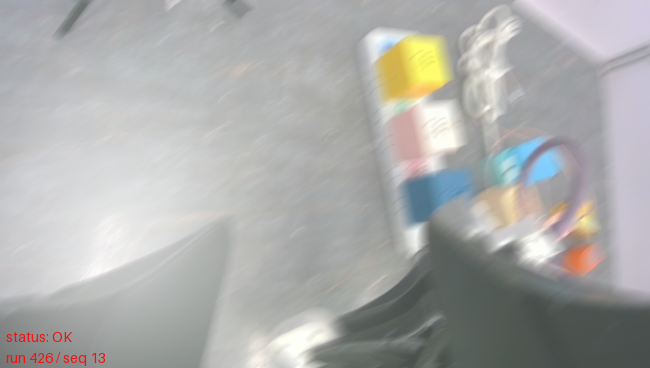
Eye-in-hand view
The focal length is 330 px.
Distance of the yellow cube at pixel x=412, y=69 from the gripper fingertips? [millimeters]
That's about 300 mm.

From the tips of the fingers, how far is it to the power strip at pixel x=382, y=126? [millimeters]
I estimate 321 mm.

